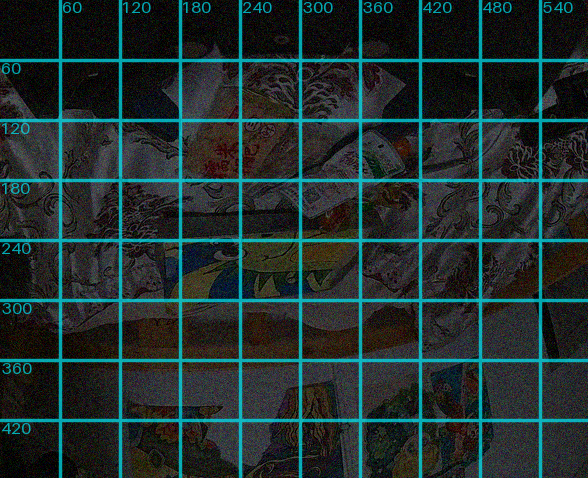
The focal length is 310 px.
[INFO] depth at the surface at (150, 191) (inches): 13.0
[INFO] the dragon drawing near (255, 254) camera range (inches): 21.4
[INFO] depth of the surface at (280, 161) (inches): 12.5
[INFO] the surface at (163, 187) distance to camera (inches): 13.0
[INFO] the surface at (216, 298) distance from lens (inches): 24.0
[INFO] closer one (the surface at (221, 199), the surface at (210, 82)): surface at (210, 82)
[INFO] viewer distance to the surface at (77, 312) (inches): 17.9
